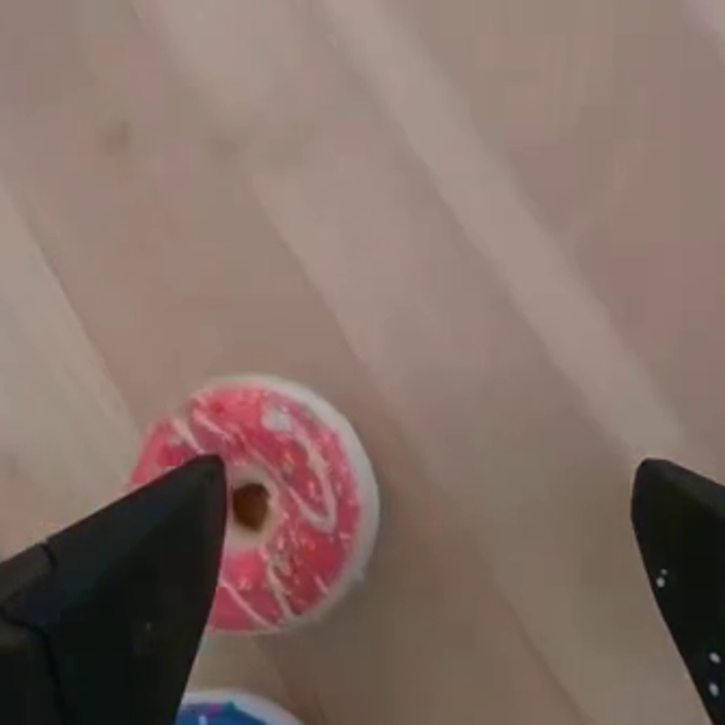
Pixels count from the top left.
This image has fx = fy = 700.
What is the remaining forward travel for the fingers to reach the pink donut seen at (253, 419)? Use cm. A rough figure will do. approx. 3 centimeters
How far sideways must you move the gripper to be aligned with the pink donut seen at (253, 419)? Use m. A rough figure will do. 0.03 meters to the left
